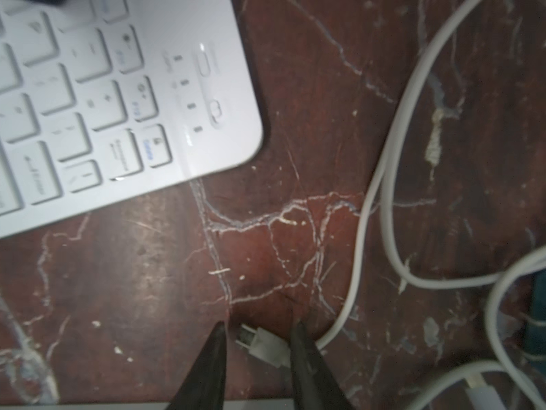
camera to the marble table at (113, 302) distance pls
Report lengths in centimeters. Reply in plain English. About 9.7 centimetres.
Estimate how far from the lens the point at (48, 221) is. Report lengths in centimeters. Reply in plain English. Somewhere near 8.7 centimetres.
The white plug at (263, 346) — depth? Report lengths in centimeters. Reply in plain English. Looks like 10.2 centimetres.
How far away does the white keyboard at (41, 106) sit from the point where this was shot? Report lengths in centimeters. Reply in plain English. Somewhere near 8.0 centimetres.
Along the viewing direction, how far away is the point at (16, 33)? Report lengths in centimeters. Reply in plain English. The point at (16, 33) sits about 7.6 centimetres away.
How far away from the viewer does the point at (370, 296) sit? Report lengths in centimeters. Reply in plain English. Estimated at 10.4 centimetres.
